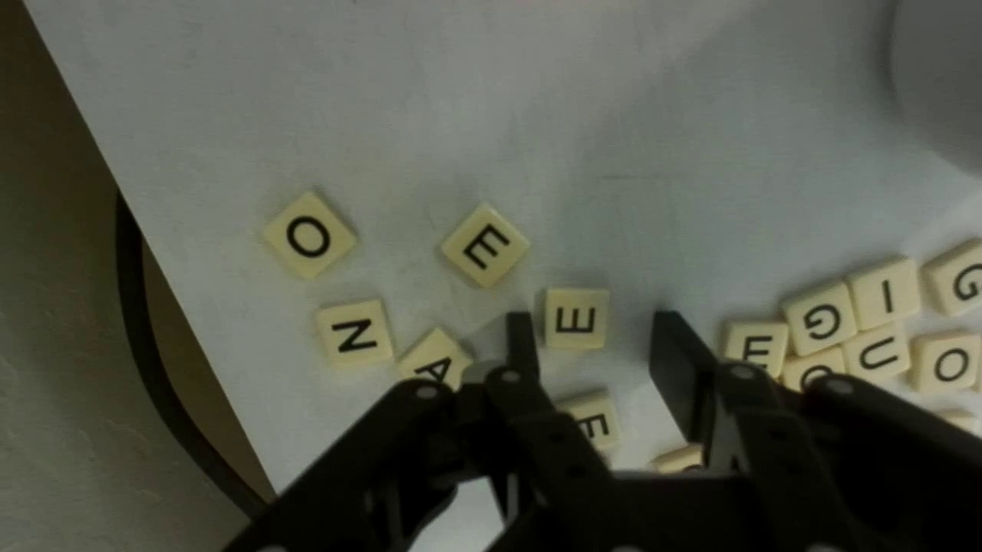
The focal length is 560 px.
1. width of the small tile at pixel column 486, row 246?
Approx. 1.9 cm.
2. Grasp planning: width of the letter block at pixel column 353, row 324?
Approx. 1.9 cm.
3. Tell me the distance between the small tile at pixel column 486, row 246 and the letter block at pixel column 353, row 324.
Approx. 4.5 cm.
